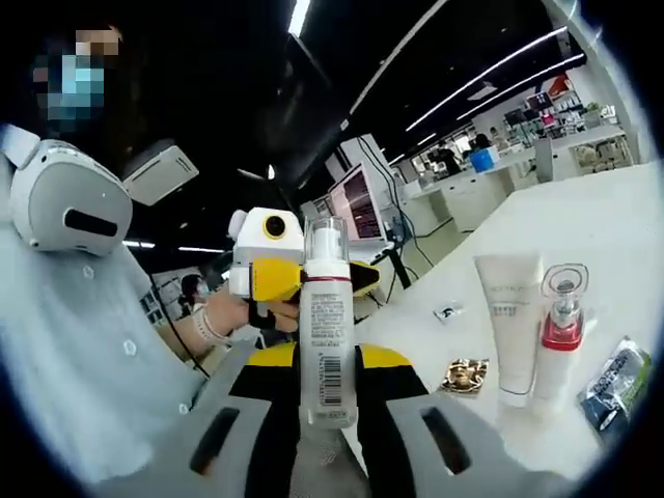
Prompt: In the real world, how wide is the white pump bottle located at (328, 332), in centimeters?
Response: 2.7 cm

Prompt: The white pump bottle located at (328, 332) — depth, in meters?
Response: 0.102 m

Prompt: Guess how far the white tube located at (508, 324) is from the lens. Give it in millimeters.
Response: 120 mm

